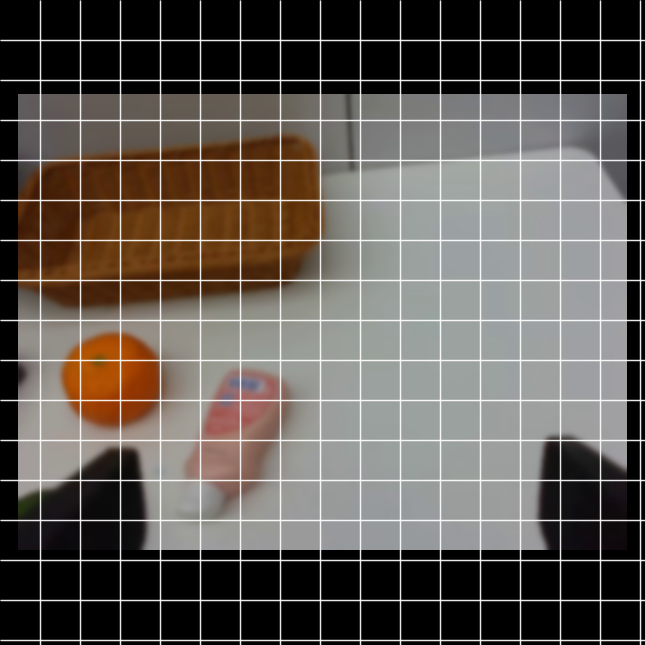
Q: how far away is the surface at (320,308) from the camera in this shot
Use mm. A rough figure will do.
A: 488 mm.
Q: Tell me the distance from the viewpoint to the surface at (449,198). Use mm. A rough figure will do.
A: 570 mm.
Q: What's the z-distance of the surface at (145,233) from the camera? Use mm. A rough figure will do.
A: 569 mm.
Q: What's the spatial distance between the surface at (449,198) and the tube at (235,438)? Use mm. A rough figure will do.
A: 332 mm.
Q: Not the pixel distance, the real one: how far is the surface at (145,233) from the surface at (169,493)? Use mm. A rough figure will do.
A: 282 mm.
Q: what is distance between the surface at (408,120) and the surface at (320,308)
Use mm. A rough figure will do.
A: 228 mm.
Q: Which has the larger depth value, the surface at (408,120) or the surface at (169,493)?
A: The surface at (408,120).
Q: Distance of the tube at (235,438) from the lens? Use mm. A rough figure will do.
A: 382 mm.
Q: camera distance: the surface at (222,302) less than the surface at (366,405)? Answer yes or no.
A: No.
